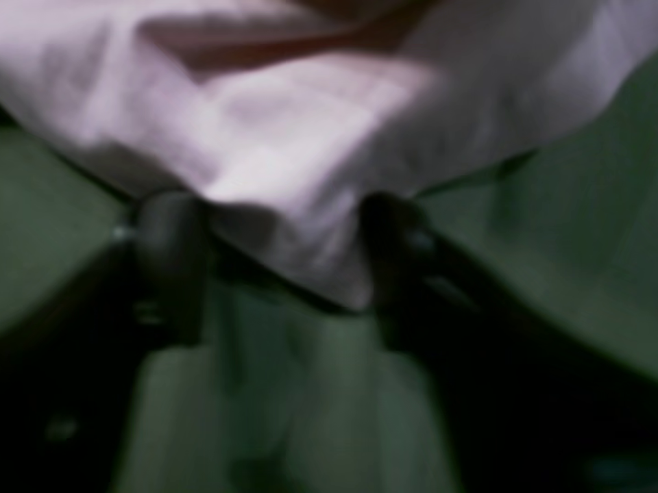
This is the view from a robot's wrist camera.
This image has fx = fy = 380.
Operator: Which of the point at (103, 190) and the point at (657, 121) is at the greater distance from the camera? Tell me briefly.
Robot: The point at (657, 121), by depth.
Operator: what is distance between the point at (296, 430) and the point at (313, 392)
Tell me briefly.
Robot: approx 1.1 cm
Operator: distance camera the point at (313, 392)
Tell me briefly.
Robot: Around 10.4 cm.
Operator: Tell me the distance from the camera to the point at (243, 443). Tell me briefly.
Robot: Roughly 10.3 cm from the viewpoint.
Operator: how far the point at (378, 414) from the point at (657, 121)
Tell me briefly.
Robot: Looks like 13.5 cm.
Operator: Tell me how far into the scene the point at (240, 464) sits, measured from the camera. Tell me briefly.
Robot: 10.2 cm or so.
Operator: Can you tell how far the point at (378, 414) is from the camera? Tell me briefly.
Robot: That's 10.5 cm.
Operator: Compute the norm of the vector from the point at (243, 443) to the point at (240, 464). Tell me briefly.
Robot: It comes to 0.6 cm.
